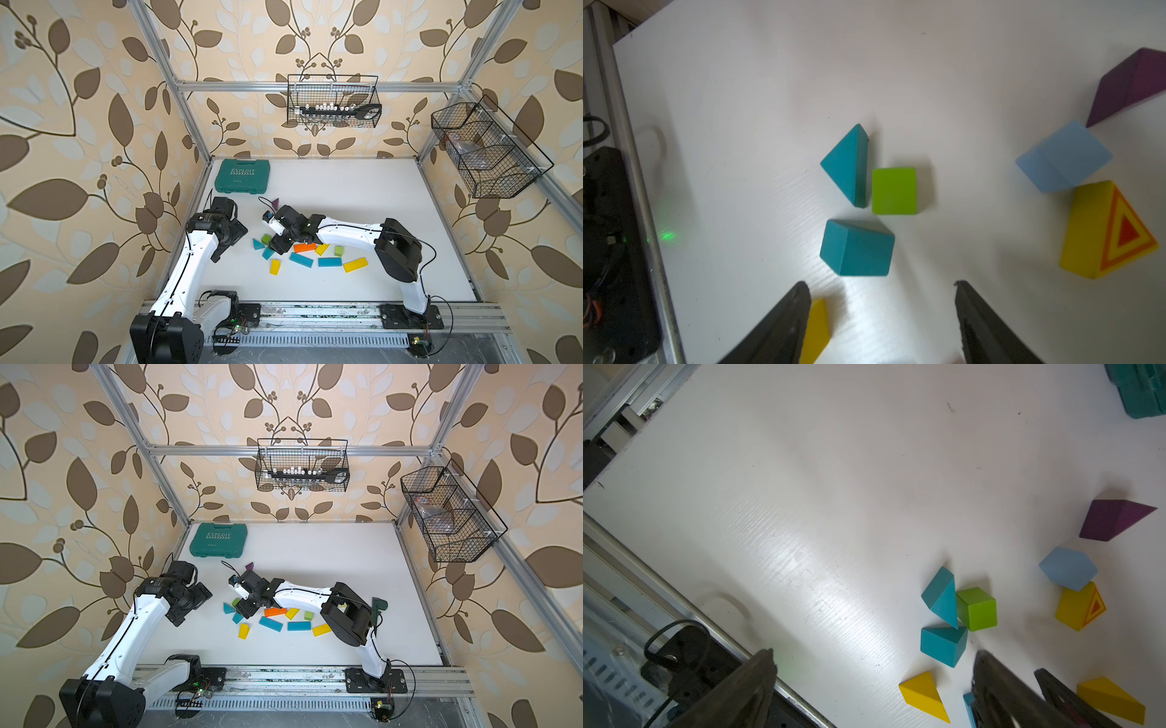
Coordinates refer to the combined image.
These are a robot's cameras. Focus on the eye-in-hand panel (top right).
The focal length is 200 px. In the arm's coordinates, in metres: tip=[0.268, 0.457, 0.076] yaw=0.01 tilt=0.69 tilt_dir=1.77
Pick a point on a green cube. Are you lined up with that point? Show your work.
Green cube: at (894, 190)
Where the gripper would land if it went straight down: (890, 270)
Offset right in the image ≈ 0.005 m
Offset up in the image ≈ 0.051 m
Image right, in the arm's axes = (cos(yaw), sin(yaw)) = (cos(0.01), sin(0.01)) = (1.000, 0.010)
Image up, in the arm's axes = (-sin(yaw), cos(yaw)) = (-0.010, 1.000)
Move = offset right × image right + offset up × image up = 0.005 × (1.000, 0.010) + 0.051 × (-0.010, 1.000) = (0.004, 0.051) m
Target = tip + move = (0.268, 0.457) + (0.004, 0.051) = (0.272, 0.508) m
Distance to move = √(0.004² + 0.051²) = 0.051 m
Lined up (within 0.02 m)? 0.051 ≥ 0.02, so no
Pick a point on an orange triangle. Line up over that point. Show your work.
Orange triangle: at (1103, 229)
Where the gripper would land if it went straight down: (890, 270)
Offset right in the image ≈ 0.125 m
Offset up in the image ≈ 0.029 m
Image right, in the arm's axes = (cos(yaw), sin(yaw)) = (cos(0.01), sin(0.01)) = (1.000, 0.010)
Image up, in the arm's axes = (-sin(yaw), cos(yaw)) = (-0.010, 1.000)
Move = offset right × image right + offset up × image up = 0.125 × (1.000, 0.010) + 0.029 × (-0.010, 1.000) = (0.125, 0.030) m
Target = tip + move = (0.268, 0.457) + (0.125, 0.030) = (0.393, 0.487) m
Distance to move = √(0.125² + 0.030²) = 0.129 m
Lined up to begin with (within 0.02 m)? 0.129 ≥ 0.02, so no
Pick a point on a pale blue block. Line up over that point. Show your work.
Pale blue block: at (1062, 158)
Where the gripper would land if it went straight down: (890, 270)
Offset right in the image ≈ 0.109 m
Offset up in the image ≈ 0.069 m
Image right, in the arm's axes = (cos(yaw), sin(yaw)) = (cos(0.01), sin(0.01)) = (1.000, 0.010)
Image up, in the arm's axes = (-sin(yaw), cos(yaw)) = (-0.010, 1.000)
Move = offset right × image right + offset up × image up = 0.109 × (1.000, 0.010) + 0.069 × (-0.010, 1.000) = (0.108, 0.070) m
Target = tip + move = (0.268, 0.457) + (0.108, 0.070) = (0.376, 0.527) m
Distance to move = √(0.108² + 0.070²) = 0.129 m
Lined up to begin with (within 0.02 m)? 0.129 ≥ 0.02, so no
